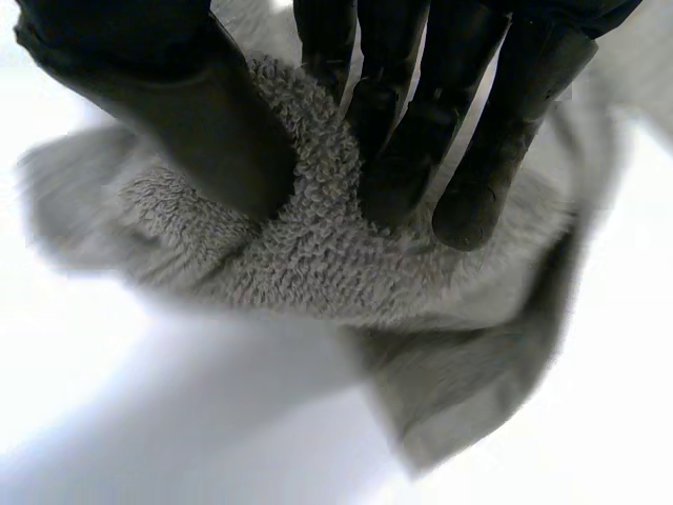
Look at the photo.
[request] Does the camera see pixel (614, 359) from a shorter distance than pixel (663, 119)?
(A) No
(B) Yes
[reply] B
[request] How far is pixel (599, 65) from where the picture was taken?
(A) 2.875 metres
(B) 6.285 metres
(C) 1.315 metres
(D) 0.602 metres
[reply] D
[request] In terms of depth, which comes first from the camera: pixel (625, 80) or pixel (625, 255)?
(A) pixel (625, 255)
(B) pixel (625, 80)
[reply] A
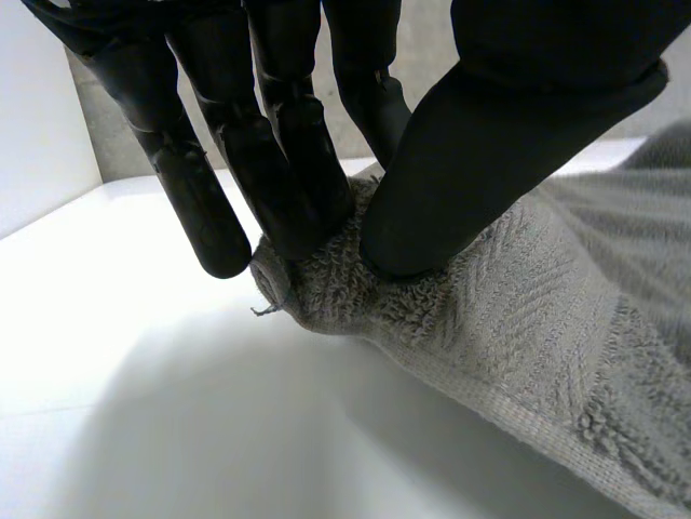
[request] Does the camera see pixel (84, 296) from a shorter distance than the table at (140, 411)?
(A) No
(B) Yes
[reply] A
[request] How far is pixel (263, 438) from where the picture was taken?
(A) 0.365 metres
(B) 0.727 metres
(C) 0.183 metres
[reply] C
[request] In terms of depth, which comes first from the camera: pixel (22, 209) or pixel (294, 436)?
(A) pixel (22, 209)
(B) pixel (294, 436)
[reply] B
